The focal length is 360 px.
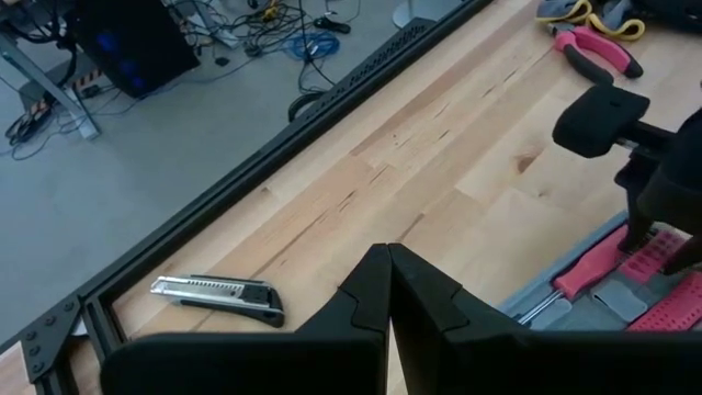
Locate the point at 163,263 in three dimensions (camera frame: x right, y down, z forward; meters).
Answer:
(-0.216, 0.072, 0.403)

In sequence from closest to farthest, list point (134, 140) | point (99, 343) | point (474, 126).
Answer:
point (99, 343) → point (474, 126) → point (134, 140)

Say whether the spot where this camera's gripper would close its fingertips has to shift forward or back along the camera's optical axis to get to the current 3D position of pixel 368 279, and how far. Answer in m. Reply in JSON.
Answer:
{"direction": "back", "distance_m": 0.030}

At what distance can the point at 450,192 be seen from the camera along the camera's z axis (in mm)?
379

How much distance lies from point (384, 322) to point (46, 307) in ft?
6.348

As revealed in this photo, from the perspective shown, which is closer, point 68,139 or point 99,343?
point 99,343

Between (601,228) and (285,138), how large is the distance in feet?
1.166

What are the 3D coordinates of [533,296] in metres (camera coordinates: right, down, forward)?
(0.150, 0.080, 0.294)

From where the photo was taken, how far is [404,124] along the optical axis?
1.485ft

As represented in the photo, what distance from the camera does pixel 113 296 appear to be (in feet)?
1.259

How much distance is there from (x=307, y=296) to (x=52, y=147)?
8.495 ft

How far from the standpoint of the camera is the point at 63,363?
345mm

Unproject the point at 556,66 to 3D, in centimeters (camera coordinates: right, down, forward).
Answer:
(26.3, -17.4, 45.6)

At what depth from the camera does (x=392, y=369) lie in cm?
29.1

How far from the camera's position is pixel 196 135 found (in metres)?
1.908

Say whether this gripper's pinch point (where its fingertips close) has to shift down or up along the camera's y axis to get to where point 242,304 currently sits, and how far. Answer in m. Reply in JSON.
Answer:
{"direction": "down", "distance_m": 0.079}

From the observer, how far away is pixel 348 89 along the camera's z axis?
494 millimetres

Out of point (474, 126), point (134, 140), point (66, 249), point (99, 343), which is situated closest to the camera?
point (99, 343)

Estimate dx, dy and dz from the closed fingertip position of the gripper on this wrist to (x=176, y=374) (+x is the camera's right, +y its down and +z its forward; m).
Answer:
(-0.028, -0.002, -0.074)

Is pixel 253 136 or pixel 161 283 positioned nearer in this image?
pixel 161 283

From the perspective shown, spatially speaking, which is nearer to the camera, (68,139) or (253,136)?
(253,136)

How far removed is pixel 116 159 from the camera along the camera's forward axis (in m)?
1.941

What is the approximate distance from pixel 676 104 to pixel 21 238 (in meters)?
2.421

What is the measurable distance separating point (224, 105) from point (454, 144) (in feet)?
6.119

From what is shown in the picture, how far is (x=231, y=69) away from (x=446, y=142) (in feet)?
7.001

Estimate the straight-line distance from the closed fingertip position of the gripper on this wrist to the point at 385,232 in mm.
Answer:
259

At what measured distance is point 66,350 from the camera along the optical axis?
35.6 centimetres
